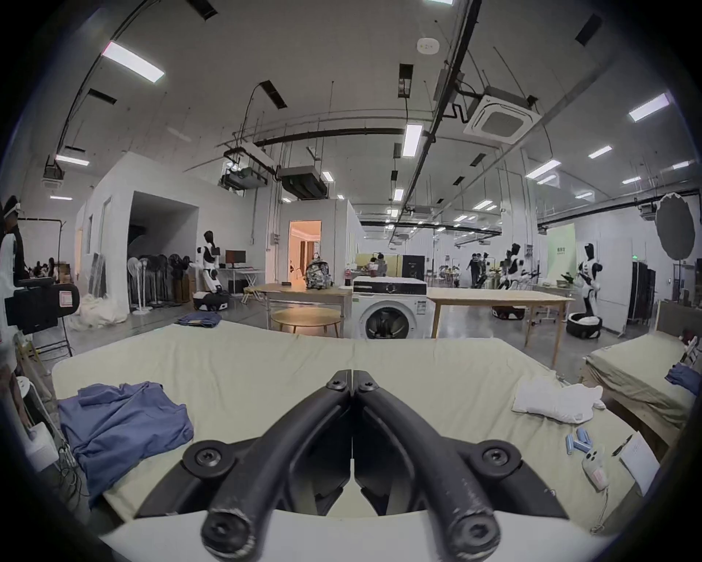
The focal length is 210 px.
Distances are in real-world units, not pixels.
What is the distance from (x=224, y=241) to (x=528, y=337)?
23.028 feet

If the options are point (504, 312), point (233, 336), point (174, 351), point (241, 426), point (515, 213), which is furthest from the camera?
point (515, 213)

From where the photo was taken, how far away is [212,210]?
463.9 cm

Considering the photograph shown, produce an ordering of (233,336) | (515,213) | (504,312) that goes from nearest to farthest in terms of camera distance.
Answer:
(233,336), (504,312), (515,213)

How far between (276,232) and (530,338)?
23.669ft

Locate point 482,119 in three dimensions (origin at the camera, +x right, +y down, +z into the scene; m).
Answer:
(2.014, -2.474, 2.110)

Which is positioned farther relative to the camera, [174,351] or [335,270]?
[335,270]

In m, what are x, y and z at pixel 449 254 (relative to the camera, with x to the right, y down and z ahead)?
(3.765, -1.038, 7.366)

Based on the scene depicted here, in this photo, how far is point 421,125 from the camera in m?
2.827

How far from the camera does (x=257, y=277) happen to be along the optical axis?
609.5cm

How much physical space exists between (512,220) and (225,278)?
8.847 metres

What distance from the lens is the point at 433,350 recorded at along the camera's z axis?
36.75 inches

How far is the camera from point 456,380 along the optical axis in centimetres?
64.0

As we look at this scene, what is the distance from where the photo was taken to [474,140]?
487.5 centimetres

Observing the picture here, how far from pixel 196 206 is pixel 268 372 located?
540.5 cm

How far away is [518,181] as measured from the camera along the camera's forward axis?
4.821 m

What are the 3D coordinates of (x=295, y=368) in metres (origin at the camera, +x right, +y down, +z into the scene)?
(-0.215, 0.339, 0.741)

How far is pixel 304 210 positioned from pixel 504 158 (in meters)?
6.685

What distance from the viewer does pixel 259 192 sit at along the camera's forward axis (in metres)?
6.025

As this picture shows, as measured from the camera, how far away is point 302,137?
3.711m

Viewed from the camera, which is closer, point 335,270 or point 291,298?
point 291,298

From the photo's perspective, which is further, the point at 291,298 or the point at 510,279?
the point at 510,279

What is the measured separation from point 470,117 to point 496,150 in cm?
449.8
